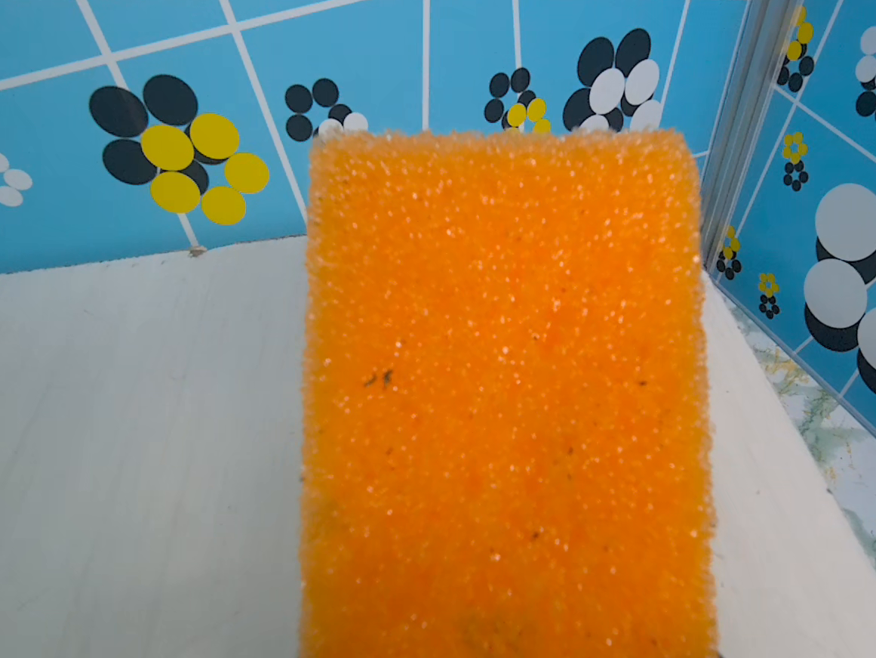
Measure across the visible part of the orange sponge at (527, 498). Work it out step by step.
Real size ≈ 6.6 cm
Opposite edges: (302, 498), (711, 498)
Size in the image = 711 − 302 = 409 px
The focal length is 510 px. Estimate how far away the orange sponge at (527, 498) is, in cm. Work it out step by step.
Depth = focal length × real size / size in the image = 510 × 6.6 / 409 = 8.2 cm
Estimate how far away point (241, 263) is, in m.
0.200
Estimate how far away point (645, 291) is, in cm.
8.3
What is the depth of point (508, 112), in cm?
49.4
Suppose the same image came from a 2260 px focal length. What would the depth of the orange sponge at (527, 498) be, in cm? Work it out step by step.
Depth = focal length × real size / size in the image = 2260 × 6.6 / 409 = 36.5 cm
